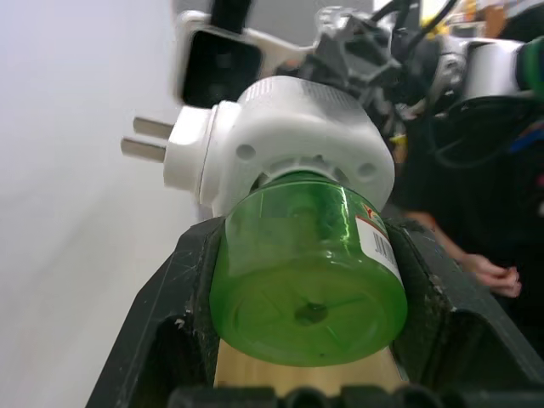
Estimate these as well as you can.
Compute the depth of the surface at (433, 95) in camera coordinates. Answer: 0.263 m
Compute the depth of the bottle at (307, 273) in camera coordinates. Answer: 0.065 m
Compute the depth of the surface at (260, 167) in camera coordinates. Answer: 0.105 m
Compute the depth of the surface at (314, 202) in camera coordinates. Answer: 0.076 m
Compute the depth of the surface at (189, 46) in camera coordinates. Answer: 0.158 m
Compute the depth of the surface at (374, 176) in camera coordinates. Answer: 0.110 m
